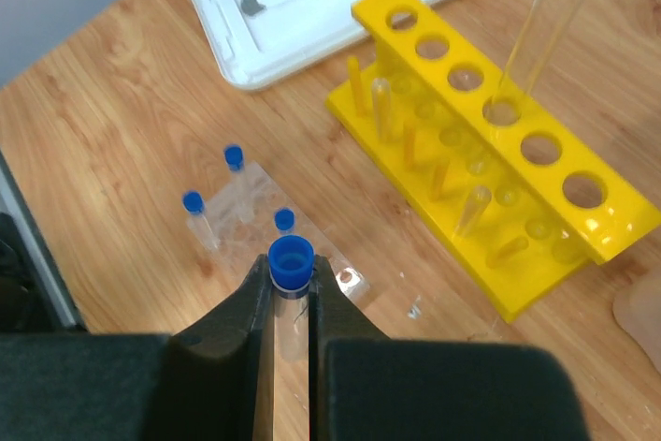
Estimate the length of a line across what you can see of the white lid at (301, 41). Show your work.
Real span ≈ 15.2 cm
Endpoints: (208, 41), (357, 41)
Span in the image = 357 − 208 = 149 px
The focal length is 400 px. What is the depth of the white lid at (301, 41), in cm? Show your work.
Depth = focal length × real span / span in the image = 400 × 15.2 / 149 = 40.8 cm
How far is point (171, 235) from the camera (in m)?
0.359
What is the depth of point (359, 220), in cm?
33.0
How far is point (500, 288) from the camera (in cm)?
27.9
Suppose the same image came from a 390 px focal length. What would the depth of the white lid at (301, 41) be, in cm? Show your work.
Depth = focal length × real span / span in the image = 390 × 15.2 / 149 = 39.8 cm
